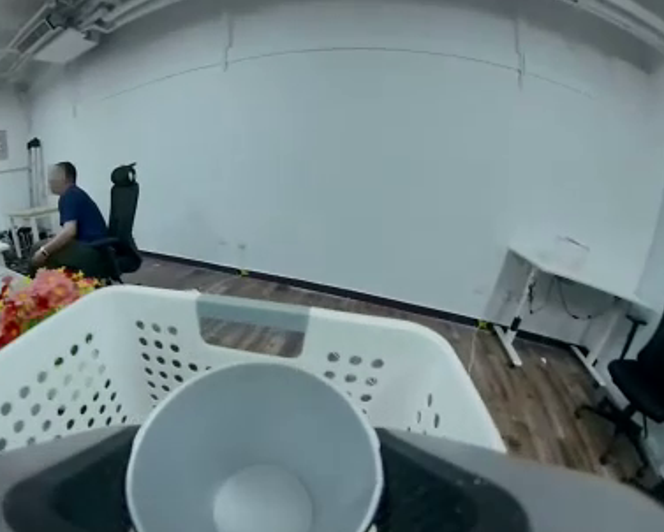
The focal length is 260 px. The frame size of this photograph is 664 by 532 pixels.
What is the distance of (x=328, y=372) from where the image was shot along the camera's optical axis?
17.7cm

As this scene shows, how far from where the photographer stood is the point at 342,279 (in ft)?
8.184

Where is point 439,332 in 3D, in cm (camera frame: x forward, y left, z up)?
(217.6, -89.6, -51.8)

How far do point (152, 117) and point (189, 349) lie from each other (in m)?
3.285

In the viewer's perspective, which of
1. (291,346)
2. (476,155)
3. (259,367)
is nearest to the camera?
(259,367)

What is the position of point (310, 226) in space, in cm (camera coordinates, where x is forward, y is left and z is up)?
(239.7, 18.1, 35.6)

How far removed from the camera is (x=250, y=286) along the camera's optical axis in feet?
8.060

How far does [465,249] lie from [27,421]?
2.489 metres

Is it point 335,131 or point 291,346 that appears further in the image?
point 335,131

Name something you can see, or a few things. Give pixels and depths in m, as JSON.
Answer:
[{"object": "basket", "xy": [57, 370], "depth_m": 0.105}]

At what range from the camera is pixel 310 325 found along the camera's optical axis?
0.166 m

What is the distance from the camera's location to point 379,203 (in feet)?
7.335

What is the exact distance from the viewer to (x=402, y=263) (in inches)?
92.35

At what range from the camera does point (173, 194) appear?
8.311 feet

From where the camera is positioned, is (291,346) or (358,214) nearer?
(291,346)

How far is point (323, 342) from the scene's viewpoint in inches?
6.64

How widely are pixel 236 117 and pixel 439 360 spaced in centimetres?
266.1

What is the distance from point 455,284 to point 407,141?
3.965ft
